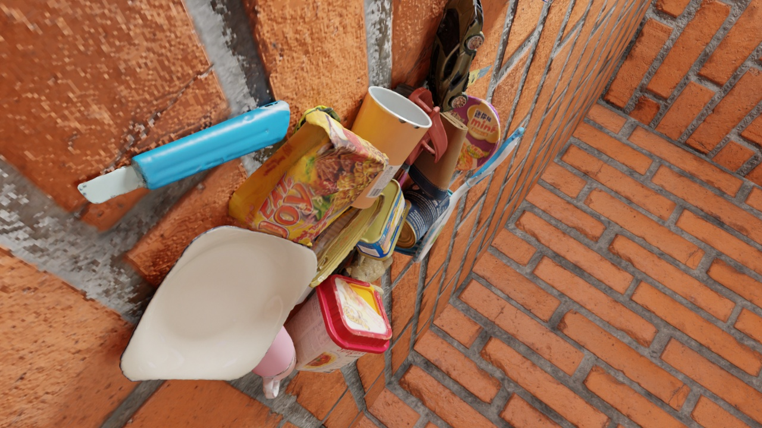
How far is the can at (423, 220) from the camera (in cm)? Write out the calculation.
Opposite edges: (415, 184), (405, 248)
Real size parallel to the image plane ~ 10.9 cm
Size in the image = sqrt((415 - 405)**2 + (248 - 184)**2) = 65 px
Focal length ~ 550 px
Depth = focal length * real size / size in the image = 550 * 10.9 / 65 = 92.2 cm
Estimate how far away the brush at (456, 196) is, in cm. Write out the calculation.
Opposite edges: (400, 253), (524, 130)
Real size parallel to the image plane ~ 31.0 cm
Size in the image = sqrt((524 - 400)**2 + (253 - 130)**2) = 175 px
Depth = focal length * real size / size in the image = 550 * 31.0 / 175 = 97.4 cm
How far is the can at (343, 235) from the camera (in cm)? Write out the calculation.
Opposite edges: (384, 196), (309, 285)
Real size parallel to the image plane ~ 14.5 cm
Size in the image = sqrt((384 - 309)**2 + (285 - 196)**2) = 116 px
Depth = focal length * real size / size in the image = 550 * 14.5 / 116 = 68.8 cm
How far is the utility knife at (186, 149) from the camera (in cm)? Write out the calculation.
Opposite edges: (85, 197), (290, 115)
Real size parallel to the image plane ~ 16.1 cm
Size in the image = sqrt((290 - 85)**2 + (197 - 115)**2) = 221 px
Depth = focal length * real size / size in the image = 550 * 16.1 / 221 = 40.1 cm
